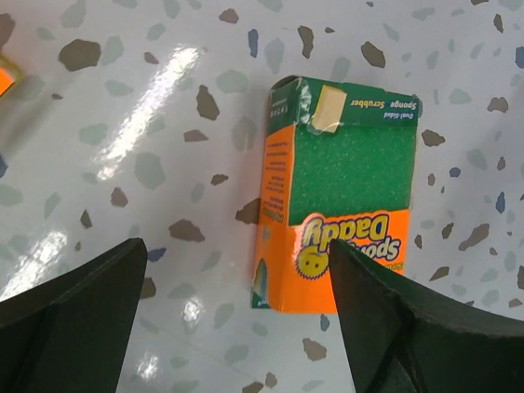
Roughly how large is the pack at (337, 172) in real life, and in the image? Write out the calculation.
Actual size: about 11.5 cm
Endpoints: (324, 313), (346, 83)
Apparent size = sqrt((346 - 324)^2 + (313 - 83)^2) = 231 px
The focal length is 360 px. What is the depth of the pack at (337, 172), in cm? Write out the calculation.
Distance = focal length * actual size / apparent size = 360 * 11.5 / 231 = 17.9 cm
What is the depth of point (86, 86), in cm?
19.1
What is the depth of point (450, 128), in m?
0.254
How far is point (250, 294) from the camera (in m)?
0.222
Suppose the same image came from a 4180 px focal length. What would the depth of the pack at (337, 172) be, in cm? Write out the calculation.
Distance = focal length * actual size / apparent size = 4180 * 11.5 / 231 = 208.1 cm
